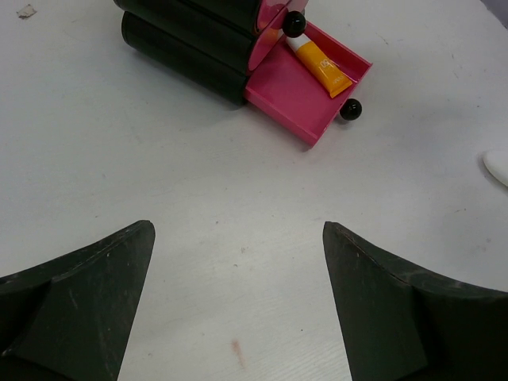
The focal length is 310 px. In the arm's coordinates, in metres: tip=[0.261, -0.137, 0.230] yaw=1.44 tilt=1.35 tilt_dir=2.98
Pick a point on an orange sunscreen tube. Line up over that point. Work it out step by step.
Orange sunscreen tube: pixel (320, 65)
Going straight down, the gripper lands at: (214, 294)
Error right in the image ≈ 0.134 m
Error up in the image ≈ 0.320 m
Image right, in the arm's axes = (cos(yaw), sin(yaw)) = (cos(1.44), sin(1.44)) = (0.130, 0.991)
Image up, in the arm's axes = (-sin(yaw), cos(yaw)) = (-0.991, 0.130)
Move = error right × image right + error up × image up = 0.134 × (0.130, 0.991) + 0.320 × (-0.991, 0.130) = (-0.300, 0.174) m
Goal = tip + move = (0.261, -0.137) + (-0.300, 0.174) = (-0.039, 0.037) m
Length of the move = √((-0.300)² + 0.174²) = 0.347 m
Lined up before the move (within 0.02 m)? 0.347 ≥ 0.02, so no
